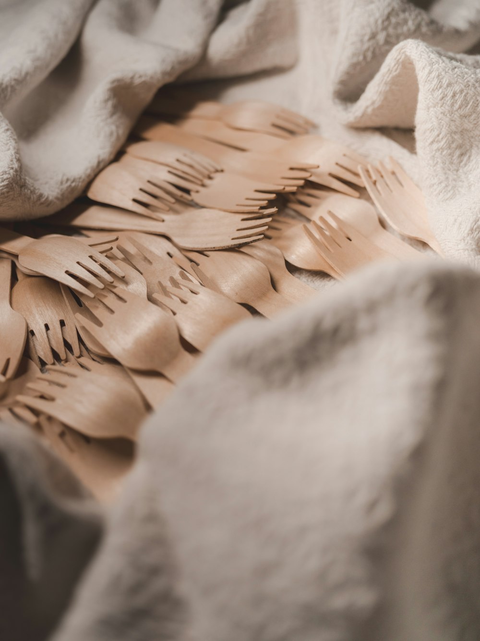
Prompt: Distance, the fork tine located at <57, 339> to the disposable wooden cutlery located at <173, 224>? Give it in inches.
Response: 4 in

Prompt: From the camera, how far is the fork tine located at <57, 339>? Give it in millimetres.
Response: 361 mm

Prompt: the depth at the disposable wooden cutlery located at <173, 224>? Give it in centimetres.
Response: 41 cm

